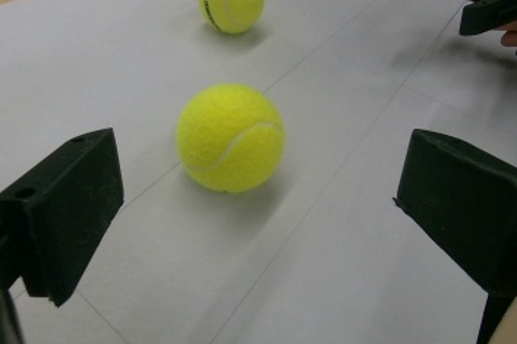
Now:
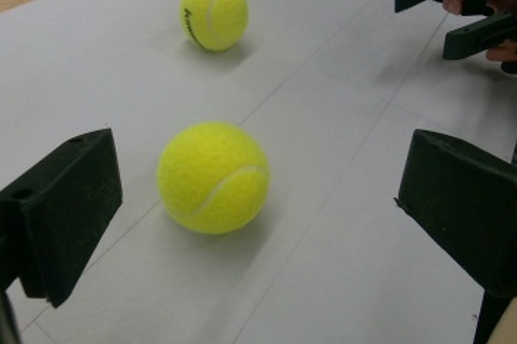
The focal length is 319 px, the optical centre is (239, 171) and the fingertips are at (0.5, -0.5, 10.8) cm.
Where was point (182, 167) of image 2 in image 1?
[201, 120]
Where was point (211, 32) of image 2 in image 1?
[228, 14]
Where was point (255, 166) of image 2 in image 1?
[272, 123]
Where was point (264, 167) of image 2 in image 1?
[280, 127]
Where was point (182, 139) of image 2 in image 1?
[202, 96]
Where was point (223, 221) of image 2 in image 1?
[239, 176]
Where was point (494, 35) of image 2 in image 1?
[512, 9]
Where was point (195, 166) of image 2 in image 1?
[214, 118]
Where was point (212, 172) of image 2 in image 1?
[230, 124]
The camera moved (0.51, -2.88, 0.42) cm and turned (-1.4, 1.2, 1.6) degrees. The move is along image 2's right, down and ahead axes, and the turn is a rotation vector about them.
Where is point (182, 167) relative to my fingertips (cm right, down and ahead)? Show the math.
Same point in image 1: (201, 120)
Lens distortion: small
Corrected for the turn = (201, 120) rotated by (1.4, -1.2, -1.6) degrees = (193, 113)
Shift in y = 113 − 167 = -54 px
Pixels from centre = 113 − 171 = -58 px
Depth = (focal length × move down − pixels from centre × move ahead) / shift = (319 × (-2.88) − (-58) × 0.42) / (-54) = (-918.72 − (-24.36)) / (-54) = -894.36 / (-54) = 16.6 cm
Right of the camera = (x − centre x) × depth / focal length = (182 − 239) × 16.6 / 319 = -3.0 cm
Down from the camera = (y − centre y) × depth / focal length = (167 − 171) × 16.6 / 319 = -0.2 cm
Offset = (right, down, depth) − fingertips = (-3.0, -0.2, 16.6) − (0.5, -0.5, 10.8) = (-3.5, 0.3, 5.8) cm
Is that point where the fingertips would close? no
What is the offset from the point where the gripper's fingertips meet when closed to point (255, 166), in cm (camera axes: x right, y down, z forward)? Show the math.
Same point in image 1: (272, 123)
Lens distortion: small
Corrected for the turn = (272, 123) rotated by (1.4, -1.2, -1.6) degrees = (264, 114)
Shift in y = 114 − 166 = -52 px
Pixels from centre = 114 − 171 = -57 px
Depth = (focal length × move down − pixels from centre × move ahead) / shift = (319 × (-2.88) − (-57) × 0.42) / (-52) = (-918.72 − (-23.94)) / (-52) = -894.78 / (-52) = 17.2 cm
Right of the camera = (x − centre x) × depth / focal length = (255 − 239) × 17.2 / 319 = 0.9 cm
Down from the camera = (y − centre y) × depth / focal length = (166 − 171) × 17.2 / 319 = -0.3 cm
Offset = (right, down, depth) − fingertips = (0.9, -0.3, 17.2) − (0.5, -0.5, 10.8) = (0.4, 0.2, 6.4) cm
Is that point where the fingertips would close? no
